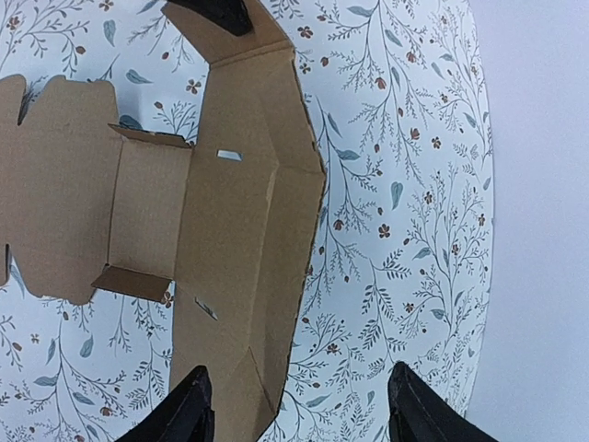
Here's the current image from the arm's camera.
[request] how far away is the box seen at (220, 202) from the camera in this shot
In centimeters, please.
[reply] Roughly 19.1 centimeters from the viewpoint.
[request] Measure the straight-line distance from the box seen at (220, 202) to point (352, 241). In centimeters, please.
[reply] roughly 17.6 centimeters
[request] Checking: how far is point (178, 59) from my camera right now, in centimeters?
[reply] 25.0 centimeters or so.
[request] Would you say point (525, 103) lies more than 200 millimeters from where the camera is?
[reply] Yes
